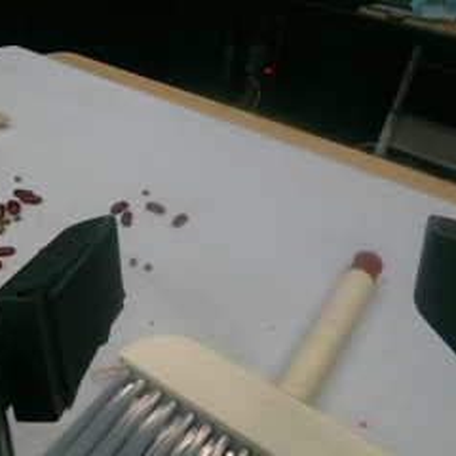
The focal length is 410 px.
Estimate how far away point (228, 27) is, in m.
1.71
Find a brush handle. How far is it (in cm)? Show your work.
Position in the image: (308, 365)
Opposite edges: (312, 325), (342, 342)
Span in pixels = sqrt((342 - 312)^2 + (342 - 325)^2) = 34 px
True span ≈ 2.0 cm
Distance from the camera = focal length * true span / span in pixels = 410 * 2.0 / 34 = 24.1 cm
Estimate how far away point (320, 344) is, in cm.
24.4
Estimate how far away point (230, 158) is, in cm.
43.8
